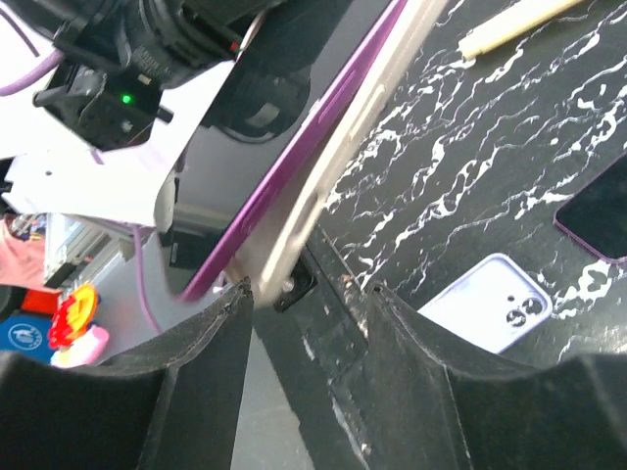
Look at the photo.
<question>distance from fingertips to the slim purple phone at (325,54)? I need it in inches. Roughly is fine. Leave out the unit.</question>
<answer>3</answer>
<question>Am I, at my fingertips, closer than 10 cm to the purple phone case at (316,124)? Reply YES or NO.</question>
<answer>YES</answer>
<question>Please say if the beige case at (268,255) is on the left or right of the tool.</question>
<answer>left</answer>
